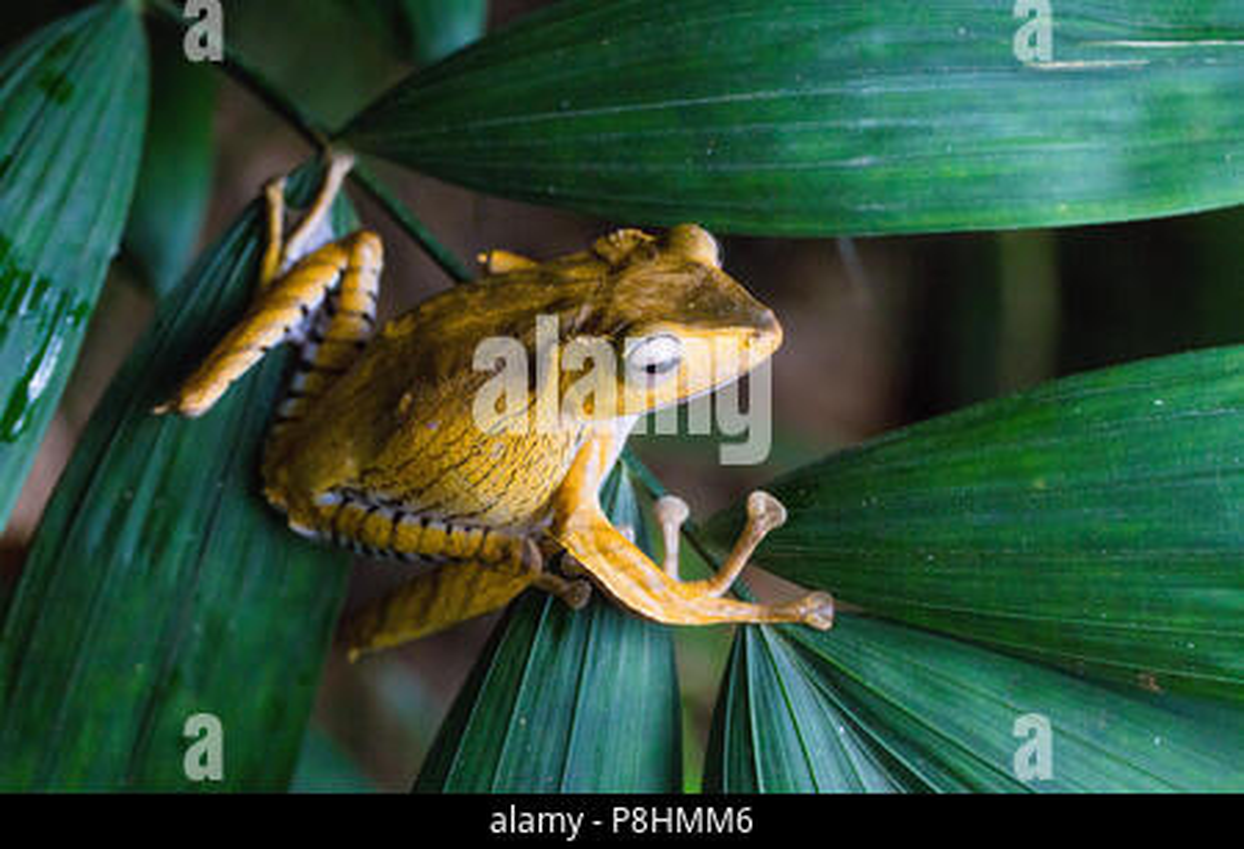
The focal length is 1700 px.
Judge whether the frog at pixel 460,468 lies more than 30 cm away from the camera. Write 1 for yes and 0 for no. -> 0
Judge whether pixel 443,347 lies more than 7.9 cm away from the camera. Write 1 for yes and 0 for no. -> 1
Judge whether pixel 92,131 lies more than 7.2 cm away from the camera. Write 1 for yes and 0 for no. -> 1
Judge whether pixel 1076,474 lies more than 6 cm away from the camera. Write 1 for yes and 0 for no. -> 1
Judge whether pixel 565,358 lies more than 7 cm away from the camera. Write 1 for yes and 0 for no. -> 1
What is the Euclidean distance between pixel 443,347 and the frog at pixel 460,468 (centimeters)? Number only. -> 1.3
